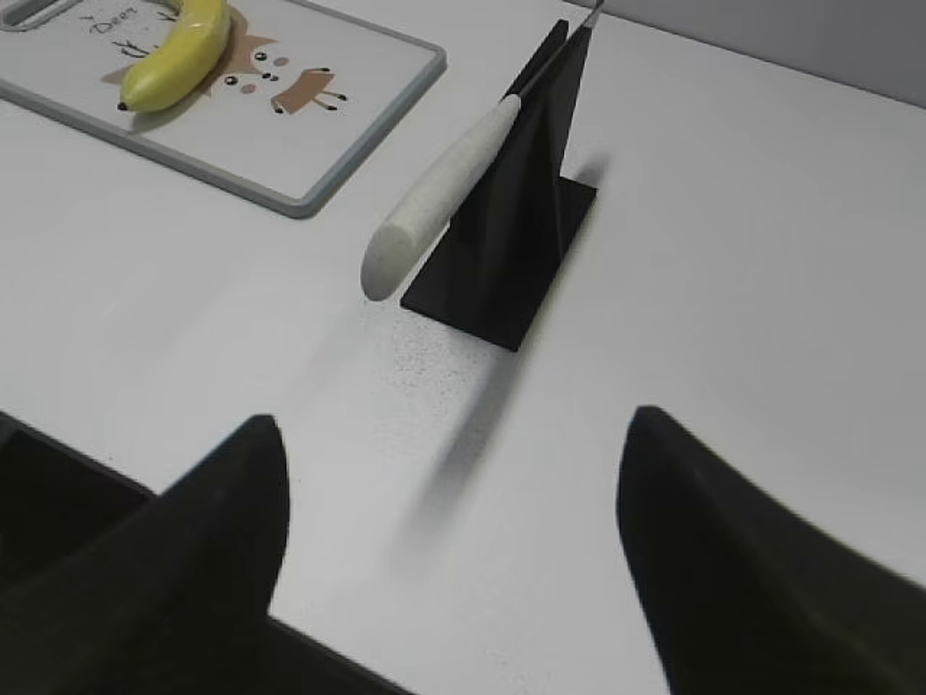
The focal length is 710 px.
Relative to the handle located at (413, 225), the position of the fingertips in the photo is lower.
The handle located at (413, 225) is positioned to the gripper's left.
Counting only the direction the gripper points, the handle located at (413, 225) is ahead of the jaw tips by 16cm.
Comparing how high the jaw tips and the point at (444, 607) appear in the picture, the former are higher.
